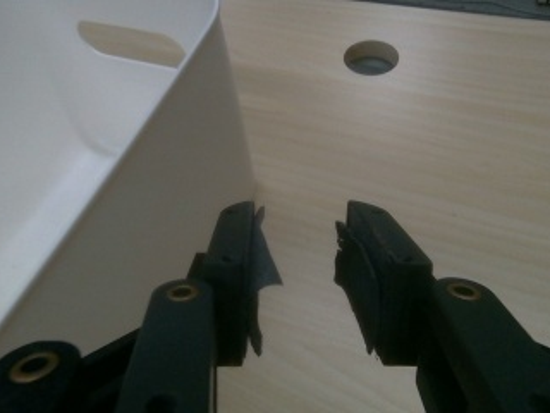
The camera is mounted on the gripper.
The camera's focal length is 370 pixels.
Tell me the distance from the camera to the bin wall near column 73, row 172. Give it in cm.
30.6 cm
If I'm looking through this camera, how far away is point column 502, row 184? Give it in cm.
26.6 cm
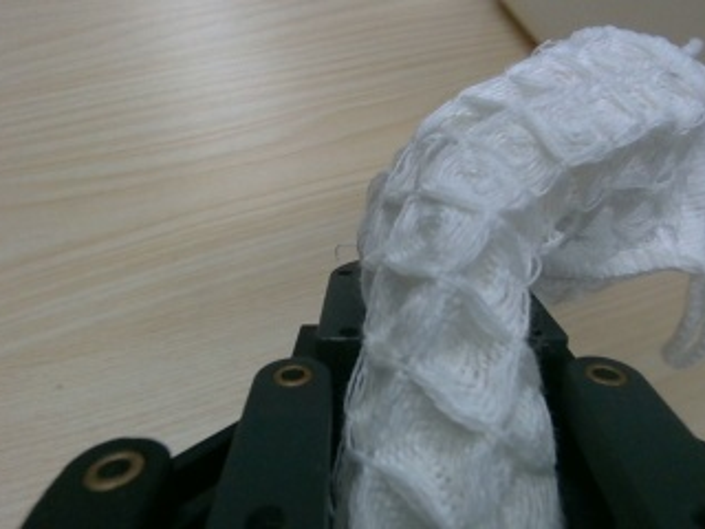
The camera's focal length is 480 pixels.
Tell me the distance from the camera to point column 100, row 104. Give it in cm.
22.6 cm
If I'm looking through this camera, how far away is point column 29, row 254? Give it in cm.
18.2 cm
